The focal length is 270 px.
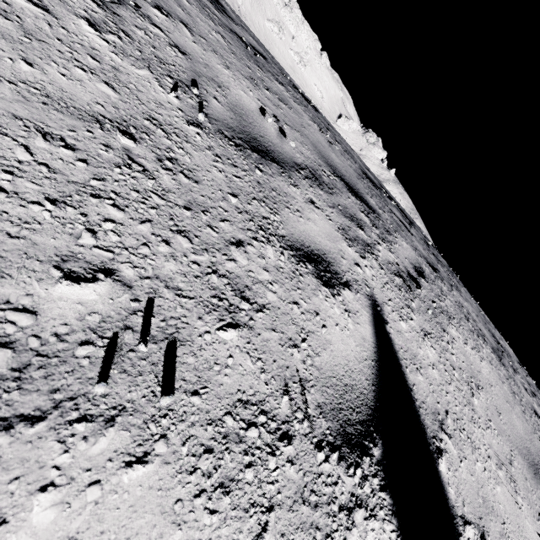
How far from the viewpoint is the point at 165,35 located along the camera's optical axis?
7.21 feet

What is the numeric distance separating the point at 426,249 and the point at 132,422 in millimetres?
6461

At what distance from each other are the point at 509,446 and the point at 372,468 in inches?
98.7

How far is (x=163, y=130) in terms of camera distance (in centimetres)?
159

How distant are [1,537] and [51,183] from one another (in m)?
1.03

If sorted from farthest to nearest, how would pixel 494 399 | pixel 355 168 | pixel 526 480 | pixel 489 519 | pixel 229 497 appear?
pixel 355 168, pixel 494 399, pixel 526 480, pixel 489 519, pixel 229 497

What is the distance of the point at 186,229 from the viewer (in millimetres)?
1339

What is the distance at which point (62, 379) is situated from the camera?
2.52 ft

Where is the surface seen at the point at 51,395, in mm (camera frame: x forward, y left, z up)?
(737, 596, -342)

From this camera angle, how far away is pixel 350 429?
1409mm

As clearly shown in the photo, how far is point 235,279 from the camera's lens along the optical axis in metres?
1.39

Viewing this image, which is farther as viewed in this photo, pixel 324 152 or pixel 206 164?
pixel 324 152

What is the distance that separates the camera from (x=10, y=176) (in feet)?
3.07

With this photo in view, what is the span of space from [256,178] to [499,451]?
3353 millimetres

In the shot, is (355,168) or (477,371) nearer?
(477,371)

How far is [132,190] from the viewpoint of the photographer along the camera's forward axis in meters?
1.24

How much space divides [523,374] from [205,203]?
30.3ft

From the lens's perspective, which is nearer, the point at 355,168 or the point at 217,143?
the point at 217,143

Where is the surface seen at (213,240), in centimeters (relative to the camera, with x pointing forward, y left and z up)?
(142, 30, 16)

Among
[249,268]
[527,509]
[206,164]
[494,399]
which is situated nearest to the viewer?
[249,268]

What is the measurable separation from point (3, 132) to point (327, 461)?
1862 mm

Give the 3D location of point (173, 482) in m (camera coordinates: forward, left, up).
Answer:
(0.82, 0.29, -0.64)

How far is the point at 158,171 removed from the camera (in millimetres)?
1404
